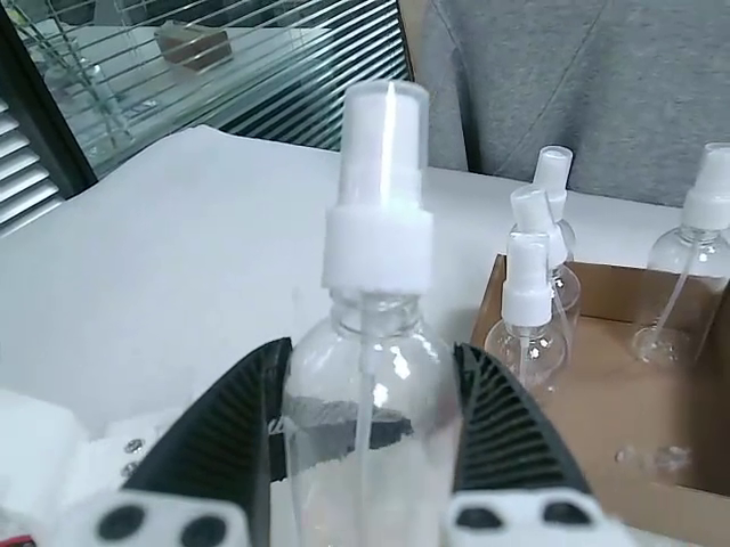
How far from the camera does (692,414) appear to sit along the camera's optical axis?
0.312m

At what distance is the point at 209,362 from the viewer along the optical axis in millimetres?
424

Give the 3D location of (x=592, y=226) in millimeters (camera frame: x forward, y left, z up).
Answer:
(472, -198, 44)

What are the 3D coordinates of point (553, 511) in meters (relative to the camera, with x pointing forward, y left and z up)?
(0.077, -0.026, -0.035)

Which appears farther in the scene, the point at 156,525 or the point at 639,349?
the point at 639,349

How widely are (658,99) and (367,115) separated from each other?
1.288ft

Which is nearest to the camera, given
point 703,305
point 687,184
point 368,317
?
point 368,317

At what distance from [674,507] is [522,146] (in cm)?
37.7

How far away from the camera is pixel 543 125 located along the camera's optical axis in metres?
0.504

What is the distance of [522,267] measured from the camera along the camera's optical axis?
231 mm

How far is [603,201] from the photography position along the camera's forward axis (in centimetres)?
49.6

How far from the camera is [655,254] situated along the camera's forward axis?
1.018 ft

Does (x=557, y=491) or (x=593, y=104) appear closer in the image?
(x=557, y=491)

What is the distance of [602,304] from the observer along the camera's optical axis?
37.5 centimetres

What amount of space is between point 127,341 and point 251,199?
0.231 m

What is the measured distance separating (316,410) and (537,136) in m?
0.464

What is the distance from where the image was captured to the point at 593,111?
1.507 ft

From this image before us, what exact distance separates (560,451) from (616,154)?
0.440 m

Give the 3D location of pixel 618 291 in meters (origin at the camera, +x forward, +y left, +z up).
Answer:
(0.364, -0.171, -0.012)

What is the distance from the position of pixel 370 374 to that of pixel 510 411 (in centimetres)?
3.2

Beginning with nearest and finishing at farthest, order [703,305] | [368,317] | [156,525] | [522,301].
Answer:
[156,525], [368,317], [522,301], [703,305]

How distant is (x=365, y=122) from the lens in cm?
11.2
